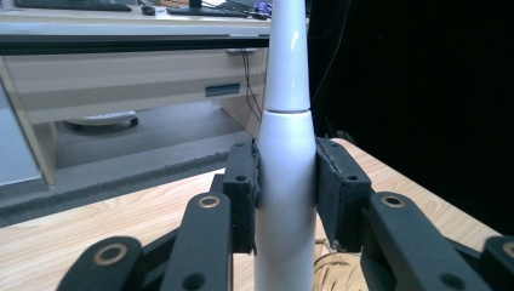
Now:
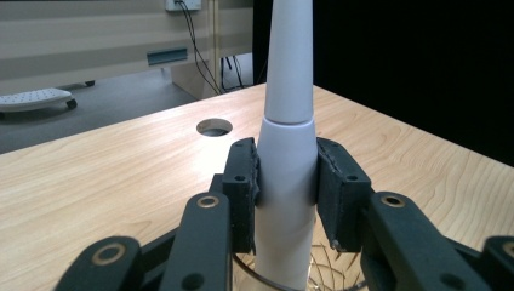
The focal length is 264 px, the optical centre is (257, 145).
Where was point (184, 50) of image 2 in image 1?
[238, 84]
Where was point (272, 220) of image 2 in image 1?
moved
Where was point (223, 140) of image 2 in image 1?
hidden
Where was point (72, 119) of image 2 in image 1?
[133, 135]
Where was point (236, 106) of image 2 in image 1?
hidden
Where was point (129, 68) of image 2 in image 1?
[188, 98]
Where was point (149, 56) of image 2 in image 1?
[207, 88]
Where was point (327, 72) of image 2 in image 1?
[371, 121]
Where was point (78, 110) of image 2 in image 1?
[138, 128]
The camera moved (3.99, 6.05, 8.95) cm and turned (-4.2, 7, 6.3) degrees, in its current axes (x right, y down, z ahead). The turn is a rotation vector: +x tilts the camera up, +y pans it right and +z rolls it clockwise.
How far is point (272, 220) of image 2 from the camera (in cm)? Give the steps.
Same point in image 1: it moved, so can't triangulate
Estimated depth ≈ 9.5 cm
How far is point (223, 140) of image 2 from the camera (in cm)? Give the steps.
Same point in image 1: hidden, so can't triangulate
Estimated depth ≈ 34.3 cm
